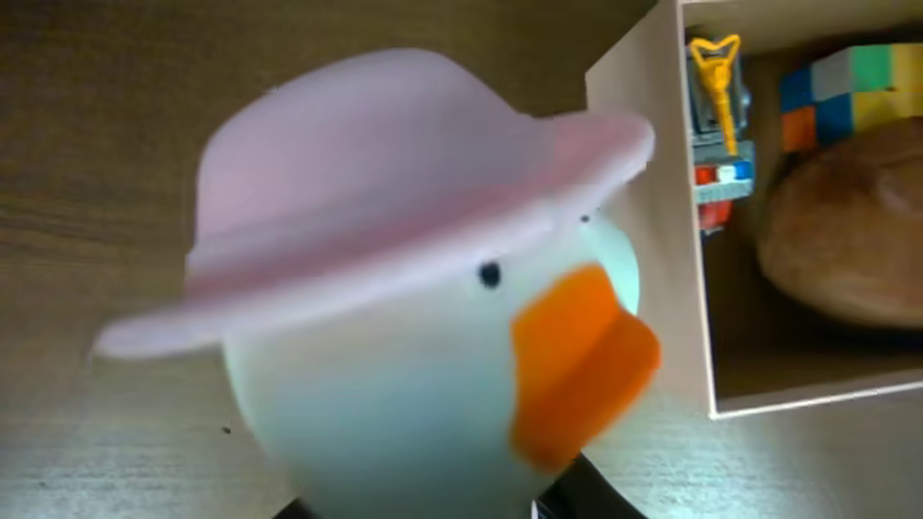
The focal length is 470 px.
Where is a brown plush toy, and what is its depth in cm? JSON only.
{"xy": [841, 237], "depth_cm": 24.9}
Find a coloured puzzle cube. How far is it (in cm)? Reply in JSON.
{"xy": [854, 91], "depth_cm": 26.1}
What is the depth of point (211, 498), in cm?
28.4
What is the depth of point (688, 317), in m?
0.21
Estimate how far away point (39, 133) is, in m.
0.27
